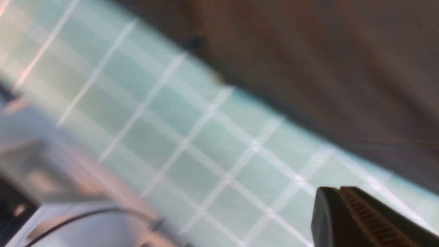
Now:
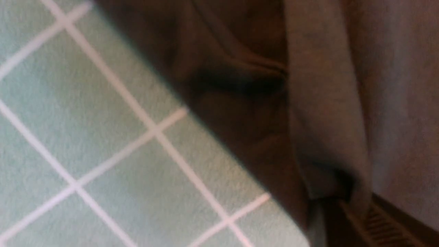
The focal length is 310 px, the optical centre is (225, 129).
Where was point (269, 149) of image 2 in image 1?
[224, 65]
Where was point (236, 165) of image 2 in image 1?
[212, 78]
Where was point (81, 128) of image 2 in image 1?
[141, 78]
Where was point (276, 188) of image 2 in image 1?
[233, 84]
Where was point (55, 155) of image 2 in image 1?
[133, 93]
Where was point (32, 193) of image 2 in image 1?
[126, 114]
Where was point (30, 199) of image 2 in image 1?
[126, 116]
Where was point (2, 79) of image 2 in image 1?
[106, 65]
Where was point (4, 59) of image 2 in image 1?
[105, 56]
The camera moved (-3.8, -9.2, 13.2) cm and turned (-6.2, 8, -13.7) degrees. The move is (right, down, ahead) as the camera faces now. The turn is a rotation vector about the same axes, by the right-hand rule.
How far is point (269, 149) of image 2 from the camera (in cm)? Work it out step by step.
In image 1: (224, 65)
Lens distortion: small
Corrected for the turn = (224, 65) rotated by (6.2, -8, 13.7) degrees = (200, 25)
Disparity in y = 25 - 149 = -124 px
Pixels from centre = 25 - 129 = -104 px
Depth = (focal length * move down - pixels from centre * move ahead) / disparity = (310 * (-9.2) - (-104) * 13.2) / (-124) = (-2852 - (-1372.8)) / (-124) = -1479.2 / (-124) = 11.9 cm
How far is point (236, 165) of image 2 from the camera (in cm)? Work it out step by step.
In image 1: (212, 78)
Lens distortion: small
Corrected for the turn = (212, 78) rotated by (6.2, -8, 13.7) degrees = (185, 35)
Disparity in y = 35 - 165 = -130 px
Pixels from centre = 35 - 129 = -94 px
Depth = (focal length * move down - pixels from centre * move ahead) / disparity = (310 * (-9.2) - (-94) * 13.2) / (-130) = (-2852 - (-1240.8)) / (-130) = -1611.2 / (-130) = 12.4 cm
